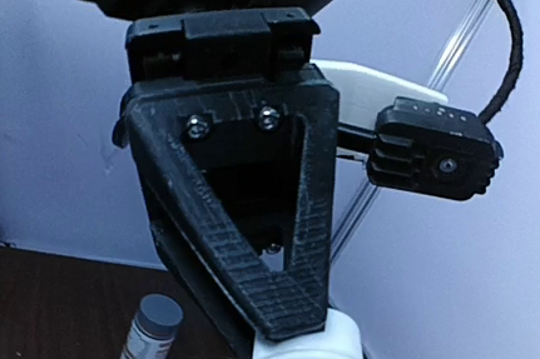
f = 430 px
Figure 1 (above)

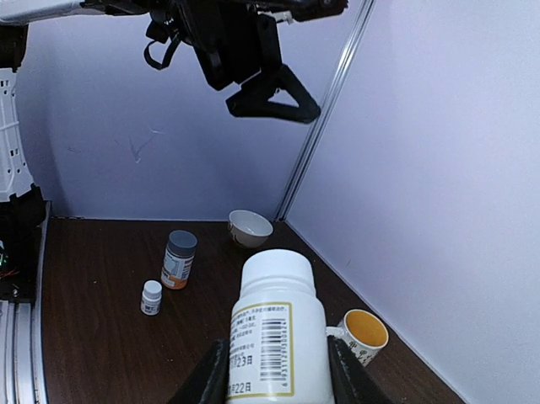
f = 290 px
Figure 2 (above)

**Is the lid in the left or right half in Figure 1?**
left

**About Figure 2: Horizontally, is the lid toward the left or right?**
left

